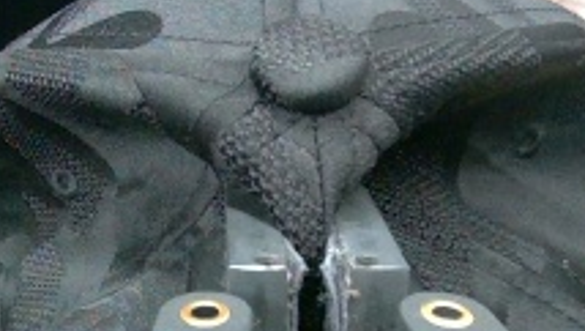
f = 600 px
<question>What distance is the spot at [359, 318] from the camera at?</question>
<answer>7.9 cm</answer>
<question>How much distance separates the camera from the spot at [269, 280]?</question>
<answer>7.9 cm</answer>
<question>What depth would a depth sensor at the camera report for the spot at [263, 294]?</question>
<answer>7.9 cm</answer>
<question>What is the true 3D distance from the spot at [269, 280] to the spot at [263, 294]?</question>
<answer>0.2 cm</answer>
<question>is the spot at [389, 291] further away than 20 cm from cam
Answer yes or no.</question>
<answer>no</answer>
